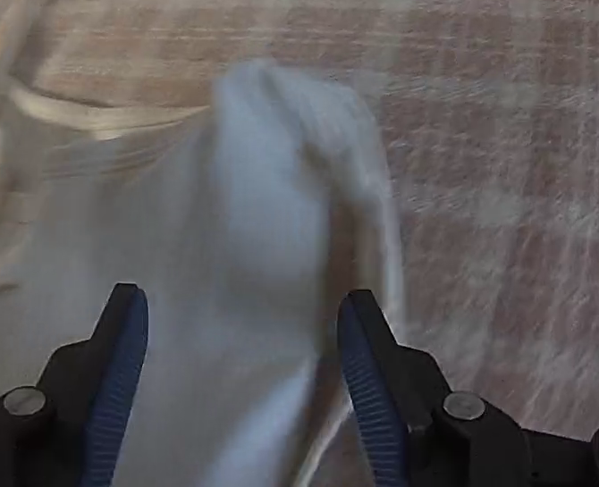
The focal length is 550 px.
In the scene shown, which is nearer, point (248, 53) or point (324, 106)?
point (324, 106)

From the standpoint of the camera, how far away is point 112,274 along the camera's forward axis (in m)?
0.156

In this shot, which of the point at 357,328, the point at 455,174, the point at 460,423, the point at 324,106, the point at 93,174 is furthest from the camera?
the point at 93,174

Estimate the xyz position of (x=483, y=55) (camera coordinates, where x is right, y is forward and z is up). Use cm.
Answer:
(6.1, 16.5, 5.8)

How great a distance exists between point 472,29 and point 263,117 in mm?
88

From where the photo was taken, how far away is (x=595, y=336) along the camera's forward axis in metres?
0.124

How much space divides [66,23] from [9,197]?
0.345ft

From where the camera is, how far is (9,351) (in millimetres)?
162

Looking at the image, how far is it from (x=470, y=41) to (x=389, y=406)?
5.15 inches

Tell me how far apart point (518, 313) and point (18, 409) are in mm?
114

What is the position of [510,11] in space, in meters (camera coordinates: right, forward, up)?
(0.075, 0.168, 0.076)

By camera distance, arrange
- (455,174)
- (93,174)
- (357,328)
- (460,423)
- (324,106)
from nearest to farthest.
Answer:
(460,423) < (357,328) < (324,106) < (455,174) < (93,174)

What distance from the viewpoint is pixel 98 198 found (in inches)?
6.59

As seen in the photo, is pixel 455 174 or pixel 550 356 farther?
pixel 455 174

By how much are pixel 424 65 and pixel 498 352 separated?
94mm

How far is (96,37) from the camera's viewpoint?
0.227 meters

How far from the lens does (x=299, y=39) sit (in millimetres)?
190

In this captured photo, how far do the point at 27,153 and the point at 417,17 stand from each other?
0.518ft

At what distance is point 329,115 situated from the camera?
5.20 inches

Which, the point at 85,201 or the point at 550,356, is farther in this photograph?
the point at 85,201

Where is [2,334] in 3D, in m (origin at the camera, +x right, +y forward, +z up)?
(-0.099, 0.166, -0.034)

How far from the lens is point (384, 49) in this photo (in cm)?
17.7

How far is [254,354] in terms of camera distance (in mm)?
134
